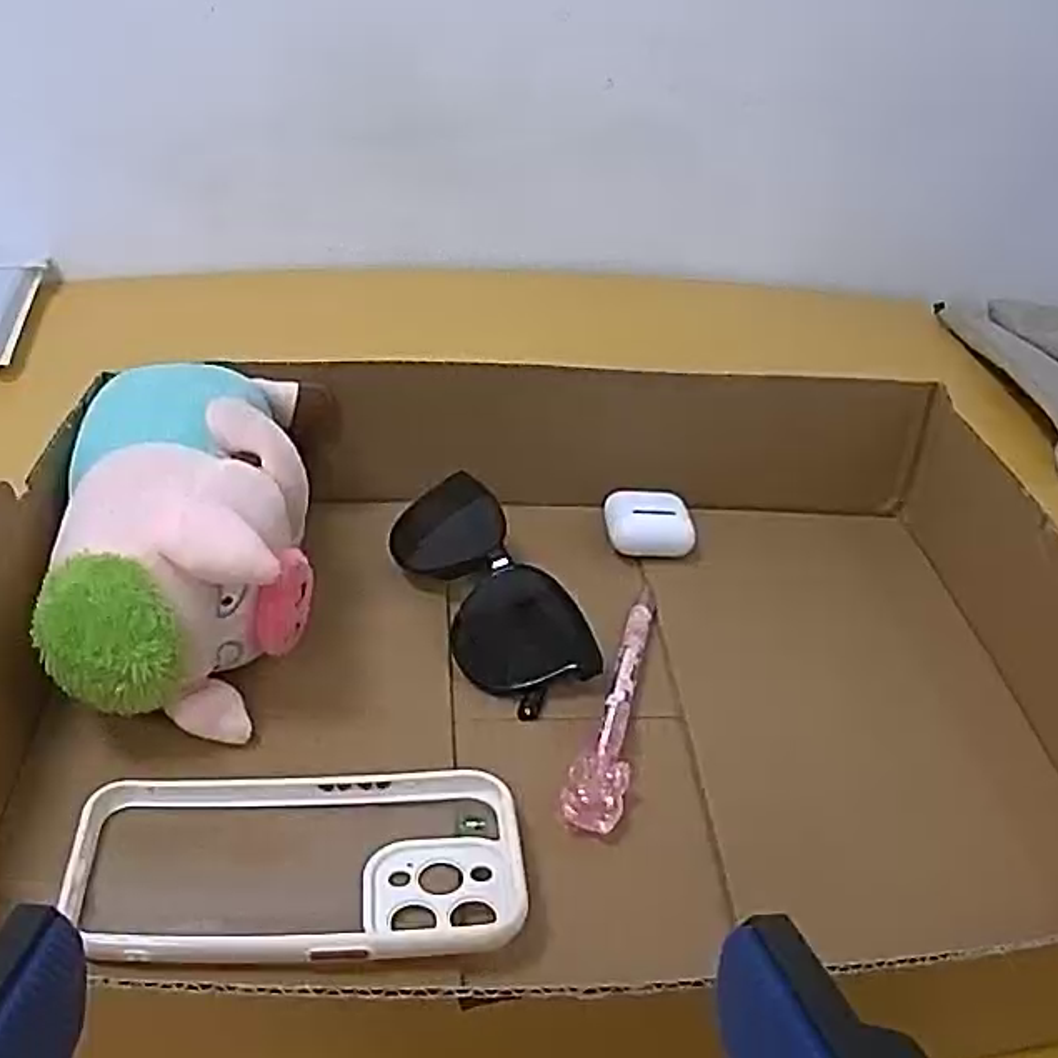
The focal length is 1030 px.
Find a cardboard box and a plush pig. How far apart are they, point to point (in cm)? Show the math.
Cardboard box: at (905, 733), depth ≈ 39.4 cm
Plush pig: at (174, 567), depth ≈ 36.0 cm
Difference in the image plane ≈ 30.1 cm
Depth difference = 39.4 − 36.0 = 3.4 cm
Total distance = √(difference in the image plane² + depth difference²) = √(30.1² + 3.4²) = 30.3 cm
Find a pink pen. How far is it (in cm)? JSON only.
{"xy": [590, 800], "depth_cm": 35.5}
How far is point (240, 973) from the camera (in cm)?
30.9
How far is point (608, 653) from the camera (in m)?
0.436
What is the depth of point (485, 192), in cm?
87.4
